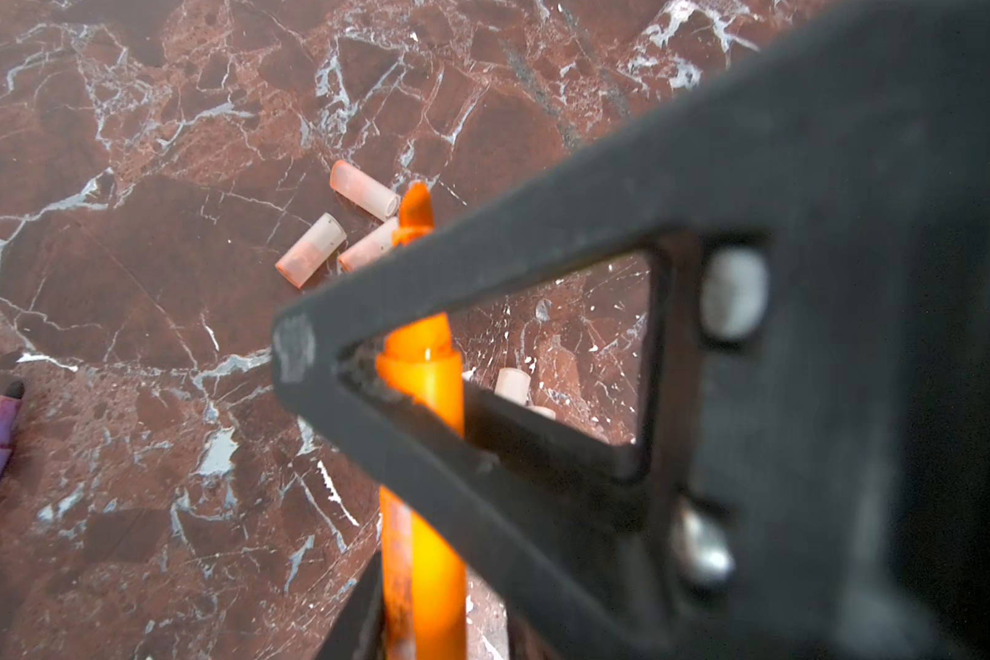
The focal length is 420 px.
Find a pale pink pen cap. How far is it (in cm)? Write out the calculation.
Position in the image: (323, 237)
Edges: (285, 278), (337, 223)
Apparent span = √((337 − 285)² + (278 − 223)²) = 76 px
Physical span ≈ 3.6 cm
Depth = focal length × physical span ÷ apparent span = 420 × 3.6 ÷ 76 = 19.9 cm
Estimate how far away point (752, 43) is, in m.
0.285
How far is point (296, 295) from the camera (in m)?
0.211
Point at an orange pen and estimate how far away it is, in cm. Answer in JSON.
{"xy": [417, 363], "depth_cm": 6.8}
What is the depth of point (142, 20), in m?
0.250
